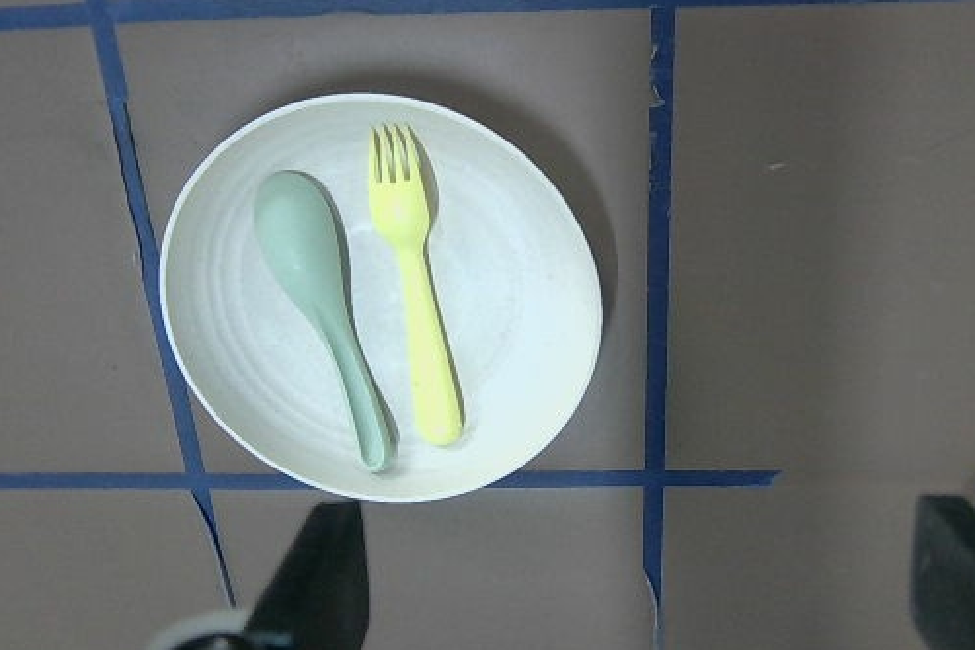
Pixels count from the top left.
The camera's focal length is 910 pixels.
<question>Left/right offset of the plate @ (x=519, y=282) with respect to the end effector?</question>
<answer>left: 42 millimeters</answer>
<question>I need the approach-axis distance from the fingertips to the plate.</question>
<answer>268 millimeters</answer>
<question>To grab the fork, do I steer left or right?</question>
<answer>left</answer>
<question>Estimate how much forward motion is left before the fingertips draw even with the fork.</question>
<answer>262 millimeters</answer>
